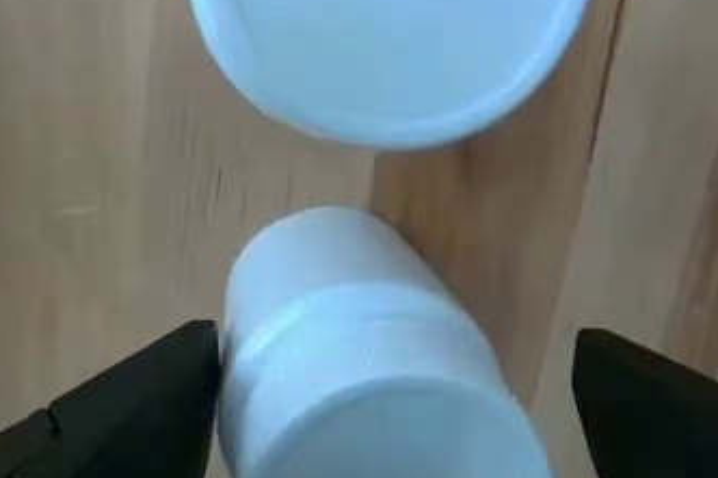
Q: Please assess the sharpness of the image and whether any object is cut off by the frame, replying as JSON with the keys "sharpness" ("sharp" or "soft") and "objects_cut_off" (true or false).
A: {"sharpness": "soft", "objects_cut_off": true}
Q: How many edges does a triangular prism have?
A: Nine edges
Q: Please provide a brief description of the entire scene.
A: The photo looks down on a wooden surface with visible grain and seams. A white bottle-like container lies between two dark gripper fingers near the bottom, and another white object with a rounded edge is partly visible at the top.
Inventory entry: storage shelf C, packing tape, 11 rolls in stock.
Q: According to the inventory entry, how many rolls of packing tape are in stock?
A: There are 11 rolls of packing tape in stock.
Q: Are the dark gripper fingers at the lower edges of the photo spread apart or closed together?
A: Spread apart
Q: What is the lateral distance, with direction, from the gripper tips to the small white-capped pill bottle seen at x=383, y=431, in m?
A: 0.006 meters left
